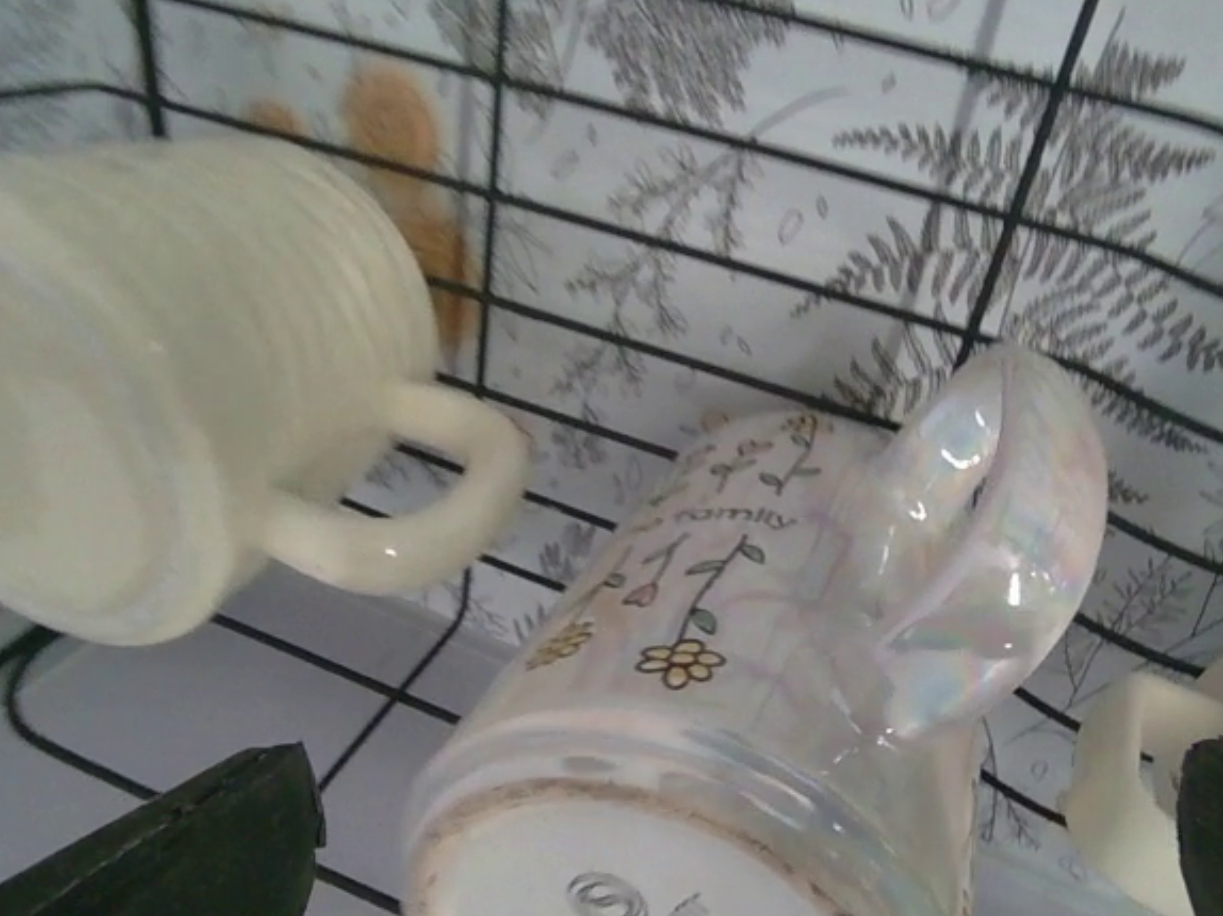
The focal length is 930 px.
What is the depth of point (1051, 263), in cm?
20.7
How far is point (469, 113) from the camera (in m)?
0.234
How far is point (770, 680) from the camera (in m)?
0.128
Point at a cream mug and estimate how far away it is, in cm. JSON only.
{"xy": [128, 344], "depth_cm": 15.9}
